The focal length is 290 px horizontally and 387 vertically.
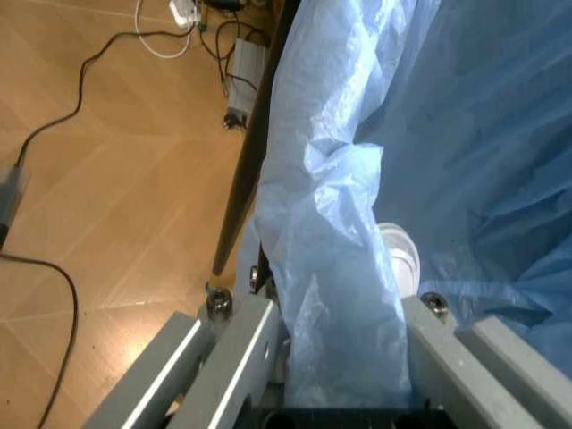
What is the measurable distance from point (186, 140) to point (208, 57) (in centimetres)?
29.2

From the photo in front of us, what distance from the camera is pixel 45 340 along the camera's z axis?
0.661m

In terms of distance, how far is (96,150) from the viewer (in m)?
0.836

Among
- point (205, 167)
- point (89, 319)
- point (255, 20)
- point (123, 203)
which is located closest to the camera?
point (89, 319)

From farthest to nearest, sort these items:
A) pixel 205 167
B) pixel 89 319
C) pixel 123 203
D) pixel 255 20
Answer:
pixel 255 20 > pixel 205 167 > pixel 123 203 > pixel 89 319

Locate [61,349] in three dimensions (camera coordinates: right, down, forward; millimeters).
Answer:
(-522, 233, 666)

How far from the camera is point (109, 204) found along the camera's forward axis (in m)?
0.799

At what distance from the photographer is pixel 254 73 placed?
104.6 cm

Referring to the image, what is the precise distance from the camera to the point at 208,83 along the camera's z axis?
3.382 ft

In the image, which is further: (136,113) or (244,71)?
(244,71)

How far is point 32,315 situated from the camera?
2.196 ft

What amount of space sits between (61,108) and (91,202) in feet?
0.831

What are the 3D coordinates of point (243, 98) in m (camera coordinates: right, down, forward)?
(-0.143, -0.304, 1.000)

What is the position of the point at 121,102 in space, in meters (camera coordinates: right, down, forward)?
(-0.519, -0.269, 0.907)

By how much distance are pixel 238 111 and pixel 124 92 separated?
363mm

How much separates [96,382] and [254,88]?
79.3 centimetres

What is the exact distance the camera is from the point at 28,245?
28.01 inches

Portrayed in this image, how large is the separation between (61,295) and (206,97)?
0.613 m

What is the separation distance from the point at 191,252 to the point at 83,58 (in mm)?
601

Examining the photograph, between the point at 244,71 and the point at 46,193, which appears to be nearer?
the point at 46,193

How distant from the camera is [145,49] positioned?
99.5 cm

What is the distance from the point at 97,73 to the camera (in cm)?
91.4

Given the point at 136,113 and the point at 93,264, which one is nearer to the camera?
the point at 93,264
